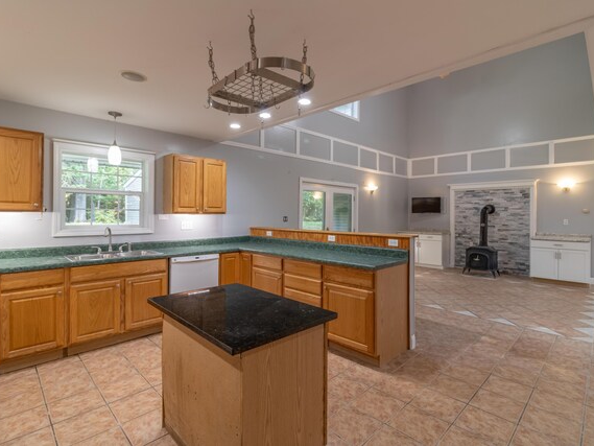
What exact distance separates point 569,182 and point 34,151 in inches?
340

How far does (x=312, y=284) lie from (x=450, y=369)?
4.70 feet

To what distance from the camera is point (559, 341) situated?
3.19 m

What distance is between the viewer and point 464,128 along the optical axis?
7637 millimetres

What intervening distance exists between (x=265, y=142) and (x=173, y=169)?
1.88 meters

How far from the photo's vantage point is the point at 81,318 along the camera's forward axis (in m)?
2.95

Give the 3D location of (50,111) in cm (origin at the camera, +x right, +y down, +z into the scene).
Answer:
(-260, -118, 331)

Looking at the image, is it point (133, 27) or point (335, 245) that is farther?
point (335, 245)

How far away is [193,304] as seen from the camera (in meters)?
1.72

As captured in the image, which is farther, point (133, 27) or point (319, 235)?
point (319, 235)

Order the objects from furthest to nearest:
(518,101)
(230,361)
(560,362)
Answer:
(518,101)
(560,362)
(230,361)

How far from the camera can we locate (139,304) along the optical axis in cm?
329

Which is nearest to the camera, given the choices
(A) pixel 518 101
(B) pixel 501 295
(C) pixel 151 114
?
(C) pixel 151 114

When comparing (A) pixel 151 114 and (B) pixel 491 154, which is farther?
(B) pixel 491 154

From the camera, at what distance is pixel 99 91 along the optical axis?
278 centimetres

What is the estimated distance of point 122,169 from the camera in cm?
388

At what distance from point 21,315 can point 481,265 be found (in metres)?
7.53

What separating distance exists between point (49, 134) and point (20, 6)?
6.67 ft

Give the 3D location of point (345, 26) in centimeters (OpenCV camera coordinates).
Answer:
(28, -113, 175)

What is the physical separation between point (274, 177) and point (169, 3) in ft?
12.5

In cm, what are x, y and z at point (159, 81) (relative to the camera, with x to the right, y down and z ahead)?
(-114, -117, 256)

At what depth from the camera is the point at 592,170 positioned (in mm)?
5849

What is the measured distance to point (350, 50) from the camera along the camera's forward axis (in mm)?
2004
